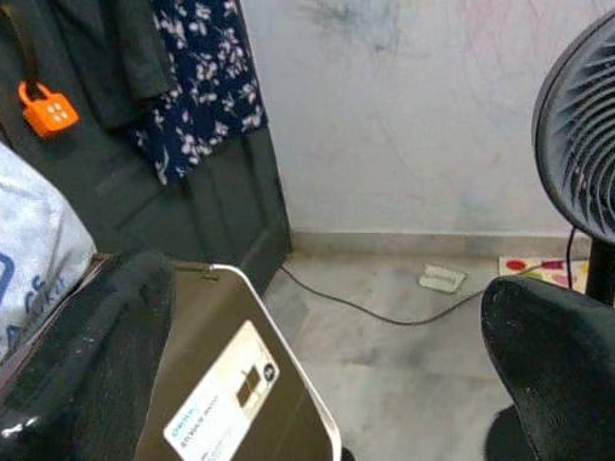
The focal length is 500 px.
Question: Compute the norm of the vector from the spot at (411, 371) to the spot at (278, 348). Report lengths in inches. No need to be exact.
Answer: Roughly 32 in in a straight line.

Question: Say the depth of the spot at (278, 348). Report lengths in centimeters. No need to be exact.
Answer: It's roughly 37 cm from the lens.

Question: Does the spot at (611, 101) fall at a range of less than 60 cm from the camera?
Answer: yes

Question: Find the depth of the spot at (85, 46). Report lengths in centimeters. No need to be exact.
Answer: 79 cm from the camera.

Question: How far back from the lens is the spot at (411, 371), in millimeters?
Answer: It's 1110 mm away.

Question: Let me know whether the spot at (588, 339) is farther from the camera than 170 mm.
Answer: no

